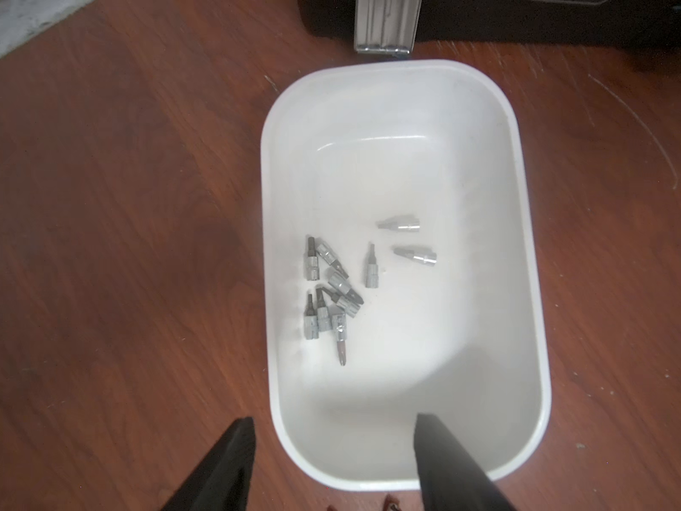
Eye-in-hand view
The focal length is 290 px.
Estimate, in the real 3D scene, the distance from the spot at (320, 271) to the box at (527, 265).

about 15.1 centimeters

From the camera, how far is the box at (527, 265)?

about 19.7 centimeters

Between the spot at (320, 271) and the spot at (145, 73), which is further from where the shot was taken?

the spot at (145, 73)

How far back from the lens is the spot at (213, 147)?

about 26.5 centimeters

Determine whether the spot at (201, 489) or the spot at (579, 490) is closer to the camera.

the spot at (201, 489)

Judging from the image, how far is the spot at (213, 147) from the spot at (145, 73)?

about 10.3 centimeters

